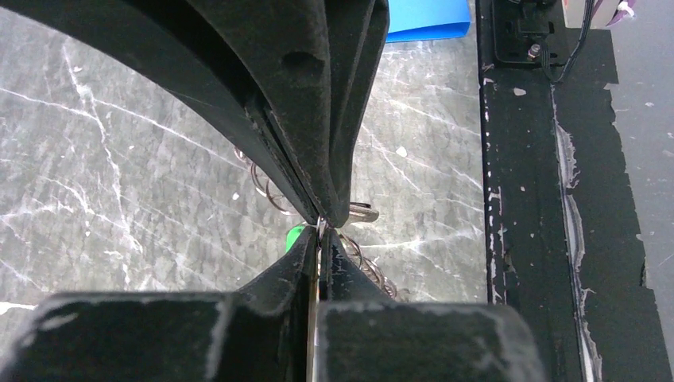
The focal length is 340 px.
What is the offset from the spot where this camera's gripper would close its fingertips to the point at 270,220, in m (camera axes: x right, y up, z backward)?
(-0.053, -0.007, -0.159)

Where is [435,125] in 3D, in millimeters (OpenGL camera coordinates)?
(94, 65, -327)

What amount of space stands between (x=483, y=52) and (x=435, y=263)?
0.734 feet

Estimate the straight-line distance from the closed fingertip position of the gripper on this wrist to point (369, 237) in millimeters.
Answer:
150

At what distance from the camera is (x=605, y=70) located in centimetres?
32.5

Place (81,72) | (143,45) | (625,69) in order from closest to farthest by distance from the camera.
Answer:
(143,45), (625,69), (81,72)

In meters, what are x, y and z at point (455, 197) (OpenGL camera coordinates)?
(0.105, -0.004, -0.300)

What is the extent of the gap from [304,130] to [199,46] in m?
0.03

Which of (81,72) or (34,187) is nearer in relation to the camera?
(34,187)

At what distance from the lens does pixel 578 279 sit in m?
0.26

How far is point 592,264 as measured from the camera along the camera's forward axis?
266mm

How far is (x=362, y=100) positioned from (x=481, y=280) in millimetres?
213

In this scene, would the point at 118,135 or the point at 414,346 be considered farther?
the point at 118,135

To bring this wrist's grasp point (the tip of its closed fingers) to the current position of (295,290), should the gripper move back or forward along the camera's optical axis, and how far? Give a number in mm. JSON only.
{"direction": "back", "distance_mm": 68}

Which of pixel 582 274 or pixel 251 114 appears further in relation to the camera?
pixel 582 274

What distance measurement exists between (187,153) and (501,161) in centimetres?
30.0

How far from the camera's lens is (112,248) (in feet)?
1.03

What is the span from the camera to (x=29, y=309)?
30.0 cm

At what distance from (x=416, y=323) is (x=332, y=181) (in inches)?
3.23

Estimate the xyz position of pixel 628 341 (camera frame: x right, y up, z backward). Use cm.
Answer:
(21.1, -10.7, -24.5)

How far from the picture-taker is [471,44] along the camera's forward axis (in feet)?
1.17

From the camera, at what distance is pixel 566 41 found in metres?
0.34

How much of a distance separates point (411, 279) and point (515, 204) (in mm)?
110

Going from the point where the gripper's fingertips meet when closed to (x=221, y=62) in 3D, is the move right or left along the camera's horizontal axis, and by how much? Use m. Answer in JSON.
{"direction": "left", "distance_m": 0.018}

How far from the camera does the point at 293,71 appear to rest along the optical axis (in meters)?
0.07

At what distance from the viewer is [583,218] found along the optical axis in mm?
279

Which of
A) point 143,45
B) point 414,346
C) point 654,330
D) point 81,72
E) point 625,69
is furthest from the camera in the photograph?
point 81,72
